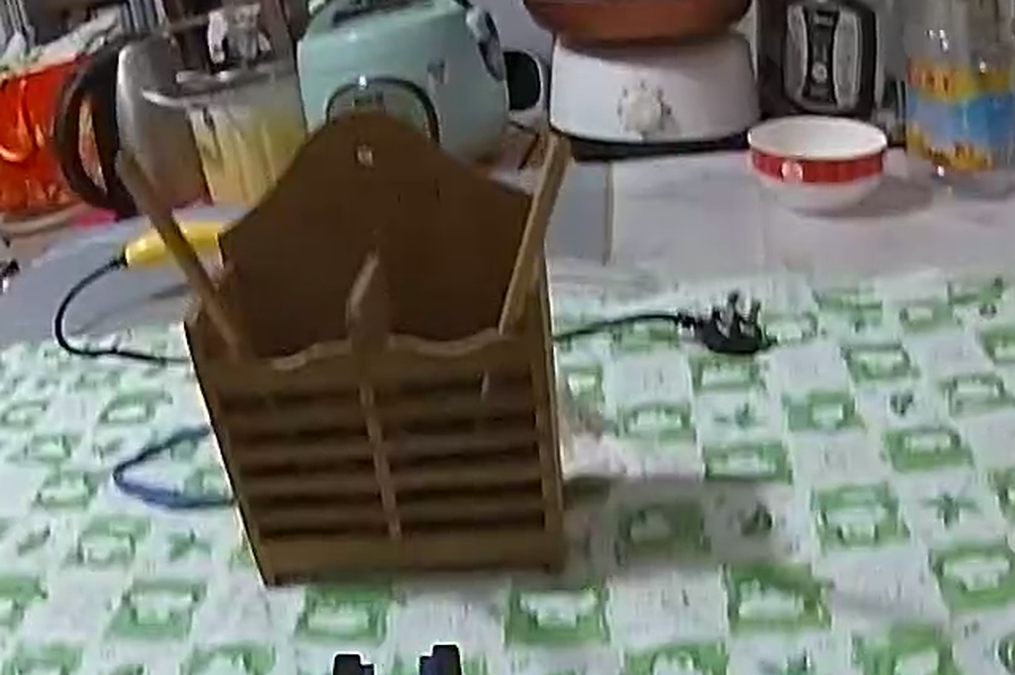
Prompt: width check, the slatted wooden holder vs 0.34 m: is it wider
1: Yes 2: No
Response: 2

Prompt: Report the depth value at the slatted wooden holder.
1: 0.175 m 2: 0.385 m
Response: 2

